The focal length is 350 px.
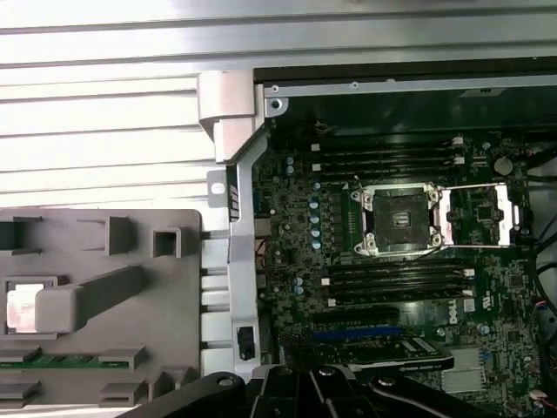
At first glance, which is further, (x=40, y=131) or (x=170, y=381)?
(x=40, y=131)

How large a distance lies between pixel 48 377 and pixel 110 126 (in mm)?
278

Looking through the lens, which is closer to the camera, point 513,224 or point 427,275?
point 513,224

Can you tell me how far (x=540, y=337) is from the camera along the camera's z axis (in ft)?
1.195

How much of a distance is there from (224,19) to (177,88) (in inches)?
3.70

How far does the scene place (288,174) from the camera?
1.183 feet

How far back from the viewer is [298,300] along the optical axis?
359 mm

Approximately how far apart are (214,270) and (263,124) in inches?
8.32

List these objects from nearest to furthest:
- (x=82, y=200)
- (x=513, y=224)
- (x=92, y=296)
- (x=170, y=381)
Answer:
(x=92, y=296), (x=513, y=224), (x=170, y=381), (x=82, y=200)

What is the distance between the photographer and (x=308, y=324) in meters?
0.358

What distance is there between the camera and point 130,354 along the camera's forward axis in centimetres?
34.9

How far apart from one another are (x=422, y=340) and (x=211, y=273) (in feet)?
0.733

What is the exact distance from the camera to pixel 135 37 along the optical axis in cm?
38.3

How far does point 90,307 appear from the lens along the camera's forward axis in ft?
0.843

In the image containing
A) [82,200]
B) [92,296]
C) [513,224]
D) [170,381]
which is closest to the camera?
[92,296]

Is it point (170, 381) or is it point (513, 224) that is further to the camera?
point (170, 381)

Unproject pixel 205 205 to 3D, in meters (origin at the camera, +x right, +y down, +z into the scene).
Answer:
(-0.078, -0.007, 0.380)

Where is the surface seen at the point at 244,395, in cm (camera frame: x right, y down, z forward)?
(-1.0, 5.8, 10.8)

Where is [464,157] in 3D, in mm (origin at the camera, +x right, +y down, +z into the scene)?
(201, -59, 368)

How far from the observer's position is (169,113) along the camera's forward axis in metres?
0.382

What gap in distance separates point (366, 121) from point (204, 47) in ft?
0.664

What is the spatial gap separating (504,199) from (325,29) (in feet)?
0.854

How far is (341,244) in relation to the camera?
359mm
